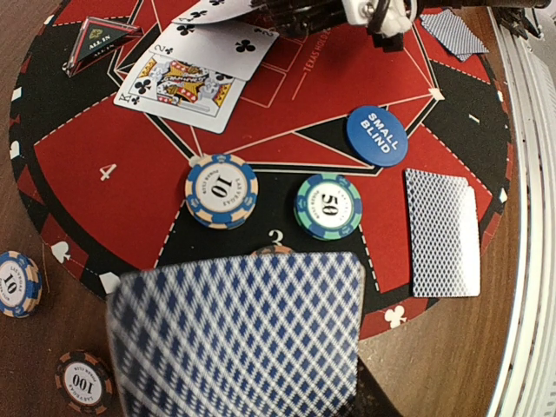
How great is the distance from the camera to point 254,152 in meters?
0.177

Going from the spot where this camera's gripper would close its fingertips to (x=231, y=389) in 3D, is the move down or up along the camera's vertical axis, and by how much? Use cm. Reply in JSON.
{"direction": "up", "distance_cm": 2.0}

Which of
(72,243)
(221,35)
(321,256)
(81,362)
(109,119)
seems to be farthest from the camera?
(221,35)

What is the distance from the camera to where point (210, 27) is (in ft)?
0.630

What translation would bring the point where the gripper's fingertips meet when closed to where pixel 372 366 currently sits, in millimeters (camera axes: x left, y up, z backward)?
(-53, -40, -68)

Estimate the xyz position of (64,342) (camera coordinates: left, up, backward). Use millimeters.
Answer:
(136, -77, -133)

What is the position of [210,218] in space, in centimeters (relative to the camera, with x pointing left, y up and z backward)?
(4.0, -0.1, -15.0)

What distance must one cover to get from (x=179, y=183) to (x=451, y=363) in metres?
0.221

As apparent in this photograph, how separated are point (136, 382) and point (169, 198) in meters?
0.137

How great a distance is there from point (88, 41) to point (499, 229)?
375 mm

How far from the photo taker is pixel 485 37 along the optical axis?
274 mm

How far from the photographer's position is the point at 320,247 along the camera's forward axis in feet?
0.558

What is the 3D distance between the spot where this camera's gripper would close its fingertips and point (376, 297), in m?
0.094

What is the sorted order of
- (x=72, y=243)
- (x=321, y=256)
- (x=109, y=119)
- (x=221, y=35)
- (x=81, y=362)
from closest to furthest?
(x=321, y=256), (x=81, y=362), (x=72, y=243), (x=109, y=119), (x=221, y=35)

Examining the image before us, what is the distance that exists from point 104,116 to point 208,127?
3.00 inches

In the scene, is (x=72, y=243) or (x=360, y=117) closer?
(x=72, y=243)

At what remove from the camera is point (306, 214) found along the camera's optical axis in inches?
6.42

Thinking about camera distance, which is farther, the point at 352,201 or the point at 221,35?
the point at 221,35

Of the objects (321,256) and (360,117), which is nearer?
(321,256)

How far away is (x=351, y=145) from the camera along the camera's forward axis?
188 mm

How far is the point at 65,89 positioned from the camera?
6.51 inches

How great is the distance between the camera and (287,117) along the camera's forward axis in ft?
0.614

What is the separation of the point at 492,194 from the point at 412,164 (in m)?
0.086

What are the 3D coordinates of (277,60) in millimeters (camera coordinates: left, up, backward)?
(6, 118, -198)

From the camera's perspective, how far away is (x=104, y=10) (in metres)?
0.187

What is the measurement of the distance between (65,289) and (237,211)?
0.393ft

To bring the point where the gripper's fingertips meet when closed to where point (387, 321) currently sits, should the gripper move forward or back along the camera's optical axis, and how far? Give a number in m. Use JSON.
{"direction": "forward", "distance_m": 0.074}
